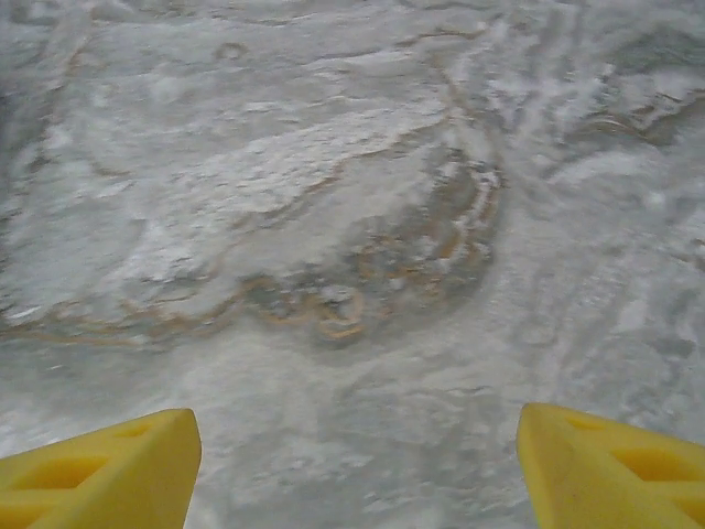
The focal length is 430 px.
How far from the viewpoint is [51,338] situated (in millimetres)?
159

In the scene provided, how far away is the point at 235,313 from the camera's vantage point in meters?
0.162

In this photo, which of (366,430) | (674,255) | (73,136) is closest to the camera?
(366,430)

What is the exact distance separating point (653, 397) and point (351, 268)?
0.118 metres

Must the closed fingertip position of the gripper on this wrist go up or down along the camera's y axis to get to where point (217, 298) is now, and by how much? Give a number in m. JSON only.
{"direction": "up", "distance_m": 0.023}

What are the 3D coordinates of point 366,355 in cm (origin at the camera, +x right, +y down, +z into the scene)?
(0.4, 3.3, 15.7)

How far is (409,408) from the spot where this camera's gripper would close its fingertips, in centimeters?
6.2

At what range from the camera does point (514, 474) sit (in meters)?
0.143

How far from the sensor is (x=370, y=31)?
212mm

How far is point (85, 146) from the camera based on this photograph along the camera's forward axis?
0.189 meters

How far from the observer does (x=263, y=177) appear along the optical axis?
0.183 m

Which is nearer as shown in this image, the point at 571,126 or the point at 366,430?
the point at 366,430

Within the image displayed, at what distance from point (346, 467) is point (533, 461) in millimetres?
74

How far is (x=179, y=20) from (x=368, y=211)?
0.469ft

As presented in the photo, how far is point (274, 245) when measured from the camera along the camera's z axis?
0.172 metres

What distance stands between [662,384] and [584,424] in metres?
0.101

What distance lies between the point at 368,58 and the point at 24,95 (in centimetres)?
16.2

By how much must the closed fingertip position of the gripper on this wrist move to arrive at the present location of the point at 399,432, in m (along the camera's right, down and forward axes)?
(0.015, 0.022, 0.055)

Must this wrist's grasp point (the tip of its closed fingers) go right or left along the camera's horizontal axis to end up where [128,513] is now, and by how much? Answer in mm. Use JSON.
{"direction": "left", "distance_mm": 37}

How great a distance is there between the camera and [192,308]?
16.3 centimetres

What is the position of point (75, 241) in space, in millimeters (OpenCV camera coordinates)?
(-113, -9, 173)

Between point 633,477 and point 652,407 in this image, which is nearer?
point 633,477

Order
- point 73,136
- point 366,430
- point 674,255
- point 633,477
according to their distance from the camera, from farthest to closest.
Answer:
point 73,136 > point 674,255 > point 366,430 > point 633,477

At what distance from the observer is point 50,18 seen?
21.5 cm

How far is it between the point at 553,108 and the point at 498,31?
5.1 centimetres

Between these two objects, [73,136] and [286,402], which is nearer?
[286,402]

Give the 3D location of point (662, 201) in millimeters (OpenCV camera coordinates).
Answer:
(130, -27, 179)
